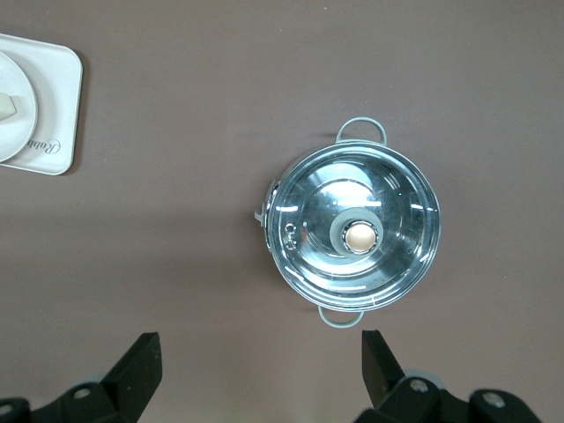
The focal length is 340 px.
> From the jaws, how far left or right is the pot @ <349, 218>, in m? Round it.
0.10 m to the right
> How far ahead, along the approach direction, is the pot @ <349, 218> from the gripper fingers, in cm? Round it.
Around 29 cm
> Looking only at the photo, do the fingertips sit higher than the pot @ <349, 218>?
No
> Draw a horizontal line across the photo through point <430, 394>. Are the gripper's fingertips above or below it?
Above
